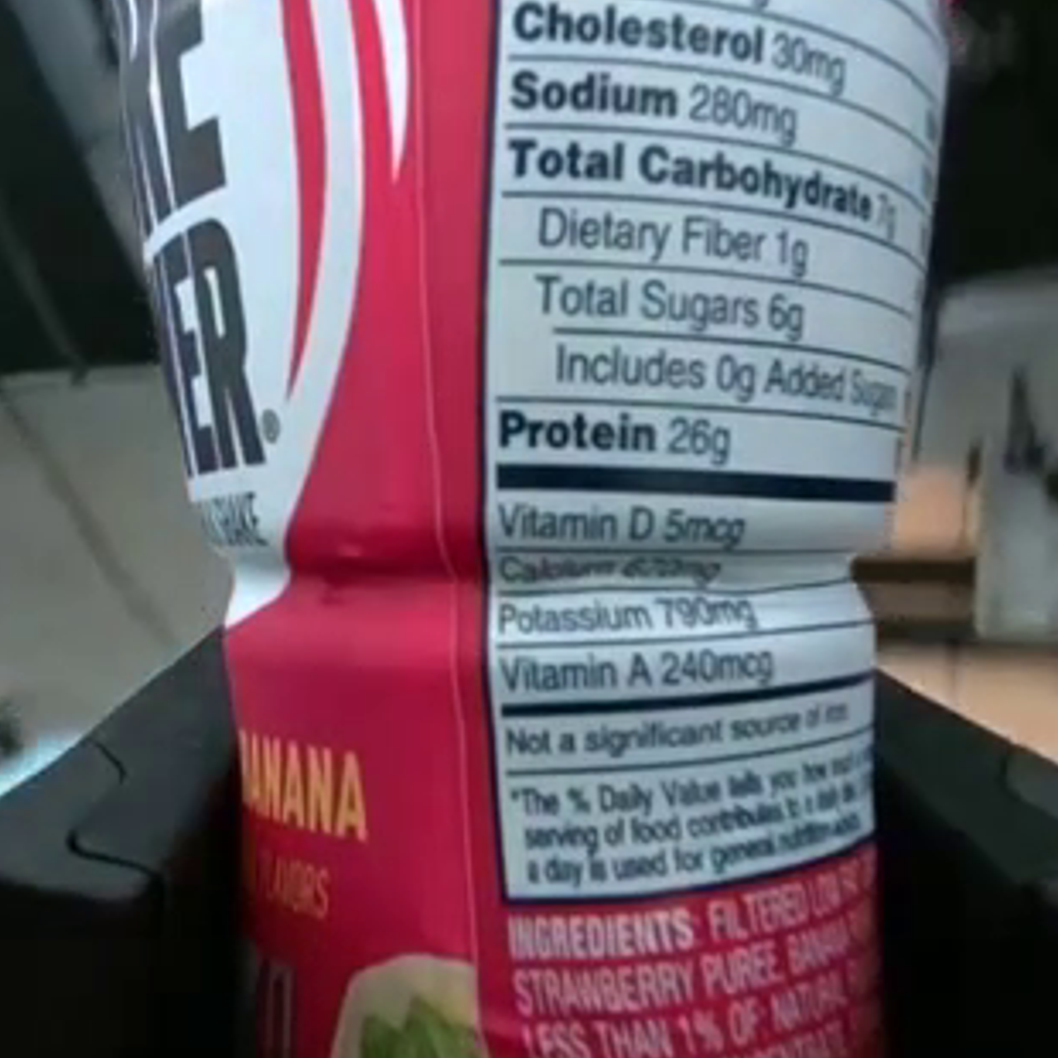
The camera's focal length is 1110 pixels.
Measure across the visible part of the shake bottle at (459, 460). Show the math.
Physical size ≈ 4.7 cm
Endpoints: (186, 460), (899, 460)
Apparent size = 899 - 186 = 713 px
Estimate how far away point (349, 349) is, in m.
0.07
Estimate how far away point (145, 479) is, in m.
3.12
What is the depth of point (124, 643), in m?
2.43
